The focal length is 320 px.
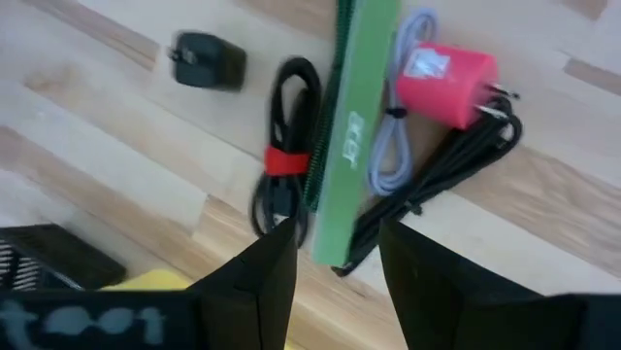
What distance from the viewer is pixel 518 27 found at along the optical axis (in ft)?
0.585

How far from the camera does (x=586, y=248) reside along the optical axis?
0.190m

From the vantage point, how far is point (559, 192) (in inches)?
7.41

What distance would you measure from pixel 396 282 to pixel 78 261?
0.276 meters

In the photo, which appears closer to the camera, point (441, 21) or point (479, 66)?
point (479, 66)

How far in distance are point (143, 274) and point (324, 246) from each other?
0.717 ft

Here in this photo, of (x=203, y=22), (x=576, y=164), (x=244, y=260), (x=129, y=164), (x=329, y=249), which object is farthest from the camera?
(x=129, y=164)

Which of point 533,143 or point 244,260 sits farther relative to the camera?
point 533,143

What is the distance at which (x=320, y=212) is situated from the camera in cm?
14.0

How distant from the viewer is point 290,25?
0.211m

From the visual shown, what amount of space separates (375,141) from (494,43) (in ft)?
0.292

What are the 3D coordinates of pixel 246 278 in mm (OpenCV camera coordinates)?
(-14, 21, 65)

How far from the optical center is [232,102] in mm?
231

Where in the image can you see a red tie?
(281, 166)

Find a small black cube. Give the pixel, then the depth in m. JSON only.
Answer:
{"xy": [207, 58], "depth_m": 0.188}

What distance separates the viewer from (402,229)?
0.094 m

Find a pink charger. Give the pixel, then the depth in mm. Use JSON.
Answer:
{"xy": [441, 72], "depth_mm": 157}

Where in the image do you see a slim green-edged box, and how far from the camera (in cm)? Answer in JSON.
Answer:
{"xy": [345, 126], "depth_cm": 13.0}

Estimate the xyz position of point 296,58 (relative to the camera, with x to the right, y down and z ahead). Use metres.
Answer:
(-0.010, -0.073, 0.191)

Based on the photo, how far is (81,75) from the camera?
0.261 m

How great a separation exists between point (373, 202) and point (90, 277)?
22.8cm
